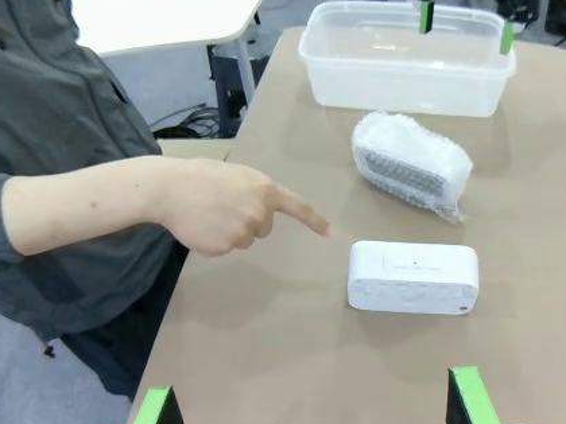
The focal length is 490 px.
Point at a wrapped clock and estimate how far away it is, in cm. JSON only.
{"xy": [413, 162], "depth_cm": 57.2}
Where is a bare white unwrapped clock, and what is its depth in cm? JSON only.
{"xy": [413, 279], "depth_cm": 47.9}
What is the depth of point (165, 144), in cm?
180.7
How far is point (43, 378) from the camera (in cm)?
151.6
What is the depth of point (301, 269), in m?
0.58
